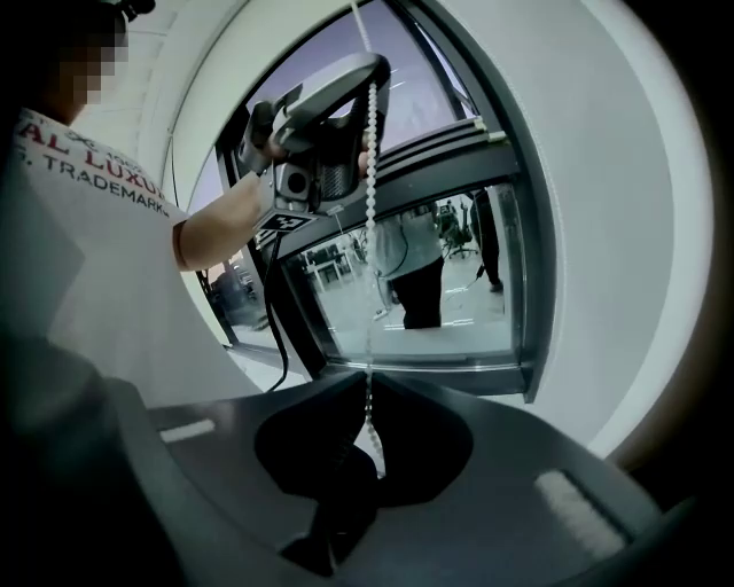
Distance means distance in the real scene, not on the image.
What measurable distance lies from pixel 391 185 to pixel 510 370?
662mm

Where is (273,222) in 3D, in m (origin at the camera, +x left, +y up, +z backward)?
(0.099, 0.068, -0.156)

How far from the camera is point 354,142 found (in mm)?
121

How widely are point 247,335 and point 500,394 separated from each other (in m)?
2.222

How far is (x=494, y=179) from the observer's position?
10.81 inches

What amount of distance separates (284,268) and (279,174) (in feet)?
2.216

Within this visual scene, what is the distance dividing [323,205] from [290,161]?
5.4 centimetres

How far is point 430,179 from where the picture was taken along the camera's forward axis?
1.046 feet

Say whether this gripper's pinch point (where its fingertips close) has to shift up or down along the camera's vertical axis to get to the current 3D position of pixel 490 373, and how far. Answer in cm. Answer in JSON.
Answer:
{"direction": "down", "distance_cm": 23.2}

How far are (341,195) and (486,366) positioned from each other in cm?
67.8

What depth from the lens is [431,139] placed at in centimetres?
28.2

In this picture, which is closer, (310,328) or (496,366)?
(496,366)

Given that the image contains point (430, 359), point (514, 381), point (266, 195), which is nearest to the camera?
point (266, 195)

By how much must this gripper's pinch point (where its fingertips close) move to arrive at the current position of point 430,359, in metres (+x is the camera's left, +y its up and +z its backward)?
(-0.253, -0.234, -0.562)

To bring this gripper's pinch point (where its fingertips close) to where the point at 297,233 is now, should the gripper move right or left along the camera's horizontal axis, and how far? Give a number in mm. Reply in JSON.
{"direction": "left", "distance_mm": 229}

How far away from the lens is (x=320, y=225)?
47.0 cm

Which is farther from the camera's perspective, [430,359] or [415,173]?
[430,359]

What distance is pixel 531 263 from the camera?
319mm

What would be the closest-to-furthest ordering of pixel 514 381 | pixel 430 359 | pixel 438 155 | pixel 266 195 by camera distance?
pixel 266 195, pixel 438 155, pixel 514 381, pixel 430 359

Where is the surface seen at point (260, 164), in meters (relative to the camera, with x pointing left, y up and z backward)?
(0.103, 0.117, -0.124)

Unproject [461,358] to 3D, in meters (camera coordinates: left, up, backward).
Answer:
(-0.349, -0.263, -0.601)

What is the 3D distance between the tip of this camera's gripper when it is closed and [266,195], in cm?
16.7

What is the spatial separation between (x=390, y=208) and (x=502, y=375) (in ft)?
2.034

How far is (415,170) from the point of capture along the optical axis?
0.322 m

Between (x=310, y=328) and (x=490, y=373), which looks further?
(x=310, y=328)

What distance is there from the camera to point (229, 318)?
5.784 feet

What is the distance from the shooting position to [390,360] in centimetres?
75.5
